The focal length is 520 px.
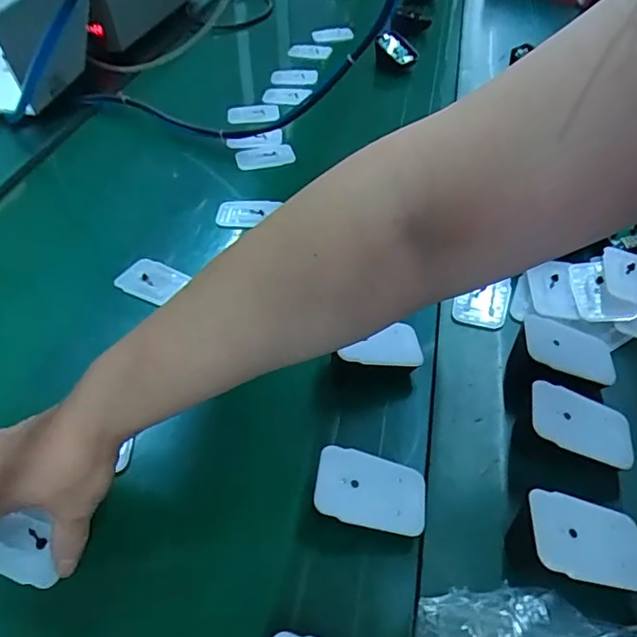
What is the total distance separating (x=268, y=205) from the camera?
1.885 ft

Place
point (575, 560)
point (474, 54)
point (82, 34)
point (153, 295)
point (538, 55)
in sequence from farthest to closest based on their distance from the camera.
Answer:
point (474, 54) → point (82, 34) → point (153, 295) → point (575, 560) → point (538, 55)

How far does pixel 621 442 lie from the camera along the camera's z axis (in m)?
0.333

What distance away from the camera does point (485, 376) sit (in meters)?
0.403

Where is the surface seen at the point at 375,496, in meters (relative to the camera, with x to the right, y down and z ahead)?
(0.034, 0.109, 0.316)

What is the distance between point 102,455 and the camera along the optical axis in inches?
11.01

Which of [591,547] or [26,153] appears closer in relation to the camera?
[591,547]

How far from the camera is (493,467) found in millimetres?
347

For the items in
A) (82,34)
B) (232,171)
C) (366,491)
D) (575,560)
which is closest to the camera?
(575,560)

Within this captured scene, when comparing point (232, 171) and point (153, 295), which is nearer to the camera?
point (153, 295)

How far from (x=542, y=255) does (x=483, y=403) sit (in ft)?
0.590

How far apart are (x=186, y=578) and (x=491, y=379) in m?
0.263

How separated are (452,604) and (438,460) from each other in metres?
0.090

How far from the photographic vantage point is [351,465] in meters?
0.325

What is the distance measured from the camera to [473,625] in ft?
0.898

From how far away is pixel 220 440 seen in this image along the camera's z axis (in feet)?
1.255

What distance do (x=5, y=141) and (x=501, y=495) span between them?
766mm

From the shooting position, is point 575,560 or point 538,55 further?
point 575,560

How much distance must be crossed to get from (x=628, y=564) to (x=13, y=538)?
369mm

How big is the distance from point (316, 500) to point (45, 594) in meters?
0.179

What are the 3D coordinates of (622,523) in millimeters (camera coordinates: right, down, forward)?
(175, 118, 298)

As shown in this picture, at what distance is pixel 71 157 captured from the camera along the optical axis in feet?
2.276

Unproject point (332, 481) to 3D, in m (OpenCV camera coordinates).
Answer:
(0.008, 0.099, 0.314)
